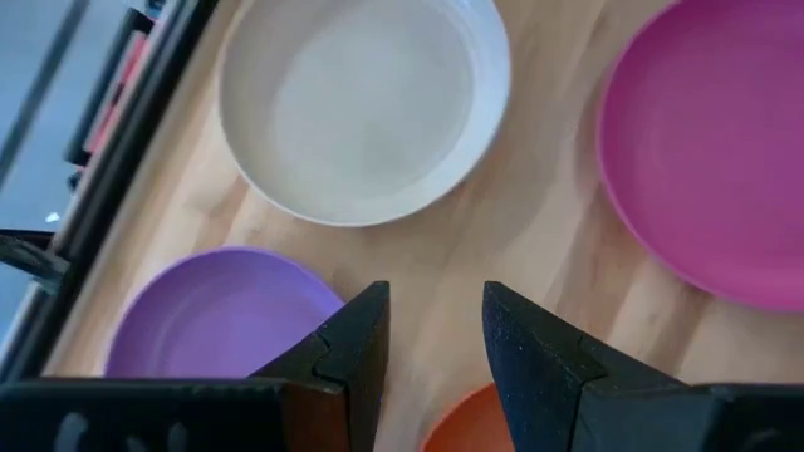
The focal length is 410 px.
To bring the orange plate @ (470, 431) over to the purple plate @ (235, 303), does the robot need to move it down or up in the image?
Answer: up
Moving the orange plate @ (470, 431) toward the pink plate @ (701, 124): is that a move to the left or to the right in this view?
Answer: right
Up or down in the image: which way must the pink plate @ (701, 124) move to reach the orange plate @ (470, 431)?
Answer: down
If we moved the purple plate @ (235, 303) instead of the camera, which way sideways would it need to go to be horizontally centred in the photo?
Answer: right
